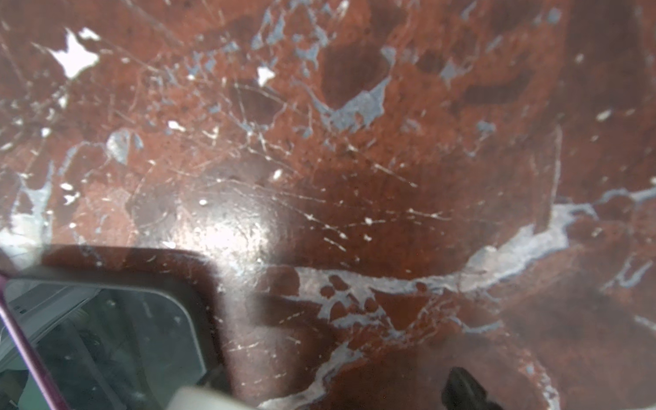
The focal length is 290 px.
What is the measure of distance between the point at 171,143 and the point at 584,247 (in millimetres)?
123

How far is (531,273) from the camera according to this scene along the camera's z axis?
0.089 m

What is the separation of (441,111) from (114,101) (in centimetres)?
8.9

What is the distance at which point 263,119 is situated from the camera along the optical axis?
0.081 m

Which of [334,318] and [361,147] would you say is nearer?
[361,147]

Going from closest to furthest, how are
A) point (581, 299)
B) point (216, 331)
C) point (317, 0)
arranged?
point (317, 0) → point (581, 299) → point (216, 331)

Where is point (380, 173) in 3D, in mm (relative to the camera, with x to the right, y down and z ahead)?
(15, -8, 82)

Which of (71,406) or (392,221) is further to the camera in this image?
(71,406)

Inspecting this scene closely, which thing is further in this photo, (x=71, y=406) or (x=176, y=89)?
(x=71, y=406)

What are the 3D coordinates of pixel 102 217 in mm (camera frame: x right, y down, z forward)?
(-75, 4, 100)

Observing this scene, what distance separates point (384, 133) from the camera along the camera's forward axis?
78 mm

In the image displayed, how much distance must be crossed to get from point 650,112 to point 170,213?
13.2 cm

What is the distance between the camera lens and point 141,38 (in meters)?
0.077

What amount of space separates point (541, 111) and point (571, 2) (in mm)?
21

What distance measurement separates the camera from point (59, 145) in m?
0.091

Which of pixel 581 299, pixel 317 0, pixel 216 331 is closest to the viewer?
pixel 317 0

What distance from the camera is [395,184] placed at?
0.273 ft

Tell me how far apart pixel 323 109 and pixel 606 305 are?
104mm

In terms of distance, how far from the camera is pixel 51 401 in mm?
130

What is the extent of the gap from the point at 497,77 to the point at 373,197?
41 millimetres

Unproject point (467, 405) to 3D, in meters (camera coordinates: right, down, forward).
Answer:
(0.037, 0.050, 0.076)

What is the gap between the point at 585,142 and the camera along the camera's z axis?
0.240ft

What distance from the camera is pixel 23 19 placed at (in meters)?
0.079
